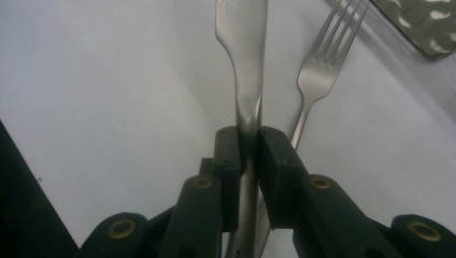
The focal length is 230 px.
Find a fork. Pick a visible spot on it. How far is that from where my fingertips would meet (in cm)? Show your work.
Where the fingertips would meet: pixel (246, 142), depth ~ 11.2 cm
Fork: pixel (327, 55), depth ~ 15.8 cm
Forward = object depth - fingertip depth = 15.8 - 11.2 = 4.6 cm
Right of the fingertips ~ 5.9 cm
Down from the fingertips ~ -5.7 cm
Total distance = sqrt(forward**2 + right**2 + down**2) = sqrt(4.6**2 + 5.9**2 + (-5.7)**2) = 9.4 cm
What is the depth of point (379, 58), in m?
0.158
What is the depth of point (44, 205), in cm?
14.8
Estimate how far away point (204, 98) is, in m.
0.156
